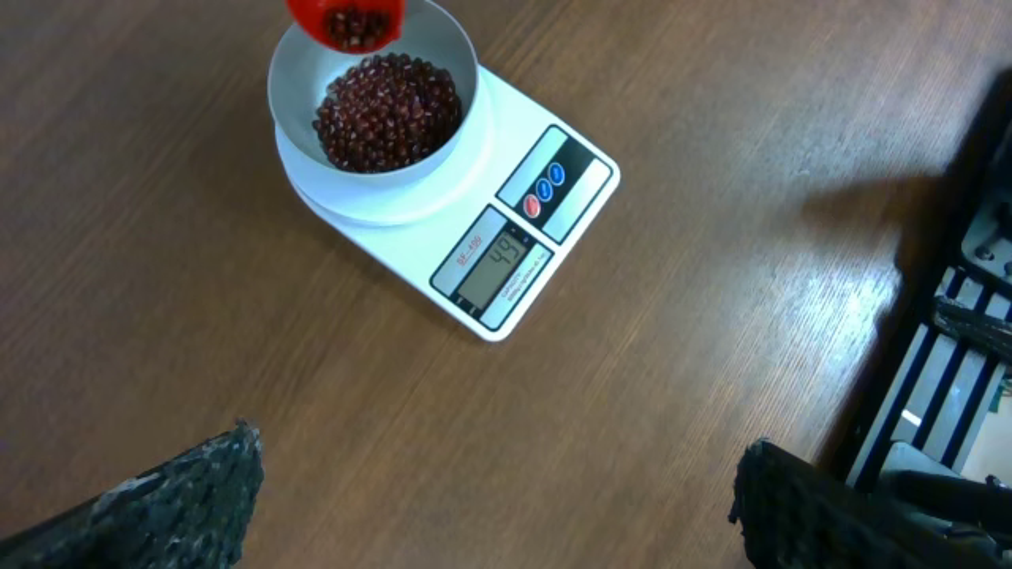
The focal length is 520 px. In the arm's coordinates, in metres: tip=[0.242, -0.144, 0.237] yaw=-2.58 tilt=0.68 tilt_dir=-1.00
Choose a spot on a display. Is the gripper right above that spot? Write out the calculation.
Display: at (503, 255)
Going straight down, the gripper lands at: (508, 419)
Gap right in the image: about -0.003 m
Gap up in the image: about 0.106 m
Image right, in the arm's axes = (cos(yaw), sin(yaw)) = (cos(-2.58), sin(-2.58)) = (-0.846, -0.533)
Image up, in the arm's axes = (-sin(yaw), cos(yaw)) = (0.533, -0.846)
Move = gap right * image right + gap up * image up = -0.003 * (-0.846, -0.533) + 0.106 * (0.533, -0.846) = (0.059, -0.088) m
Goal = tip + move = (0.242, -0.144) + (0.059, -0.088) = (0.301, -0.232) m
Length of the move = sqrt(0.059^2 + (-0.088)^2) = 0.106 m
Lined up (within 0.02 m)? 0.106 >= 0.02, so no
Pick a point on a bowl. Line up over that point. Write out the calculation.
Bowl: at (307, 65)
Going straight down, the gripper lands at: (508, 419)
Gap right in the image: about -0.126 m
Gap up in the image: about 0.214 m
Image right, in the arm's axes = (cos(yaw), sin(yaw)) = (cos(-2.58), sin(-2.58)) = (-0.846, -0.533)
Image up, in the arm's axes = (-sin(yaw), cos(yaw)) = (0.533, -0.846)
Move = gap right * image right + gap up * image up = -0.126 * (-0.846, -0.533) + 0.214 * (0.533, -0.846) = (0.221, -0.114) m
Goal = tip + move = (0.242, -0.144) + (0.221, -0.114) = (0.463, -0.258) m
Length of the move = sqrt(0.221^2 + (-0.114)^2) = 0.249 m
Lined up to begin with (within 0.02 m)? 0.249 >= 0.02, so no
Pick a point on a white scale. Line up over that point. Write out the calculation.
White scale: at (476, 234)
Going straight down, the gripper lands at: (508, 419)
Gap right in the image: about -0.021 m
Gap up in the image: about 0.120 m
Image right, in the arm's axes = (cos(yaw), sin(yaw)) = (cos(-2.58), sin(-2.58)) = (-0.846, -0.533)
Image up, in the arm's axes = (-sin(yaw), cos(yaw)) = (0.533, -0.846)
Move = gap right * image right + gap up * image up = -0.021 * (-0.846, -0.533) + 0.120 * (0.533, -0.846) = (0.082, -0.090) m
Goal = tip + move = (0.242, -0.144) + (0.082, -0.090) = (0.324, -0.234) m
Length of the move = sqrt(0.082^2 + (-0.090)^2) = 0.122 m
Lined up to begin with (within 0.02 m)? 0.122 >= 0.02, so no
